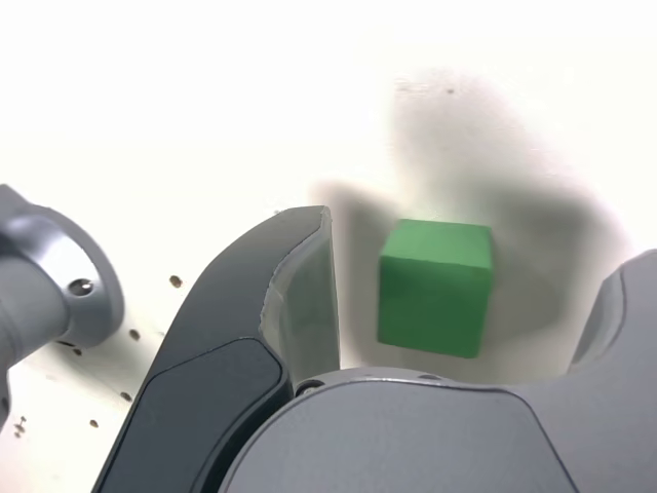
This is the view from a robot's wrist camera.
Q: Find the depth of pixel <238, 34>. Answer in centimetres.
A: 17.1cm
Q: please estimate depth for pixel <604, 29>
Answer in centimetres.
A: 13.2cm
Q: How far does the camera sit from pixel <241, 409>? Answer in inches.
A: 2.5in
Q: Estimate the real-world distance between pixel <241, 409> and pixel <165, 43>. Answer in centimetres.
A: 18.0cm
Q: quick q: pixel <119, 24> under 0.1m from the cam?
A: no
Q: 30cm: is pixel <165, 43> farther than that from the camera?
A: no
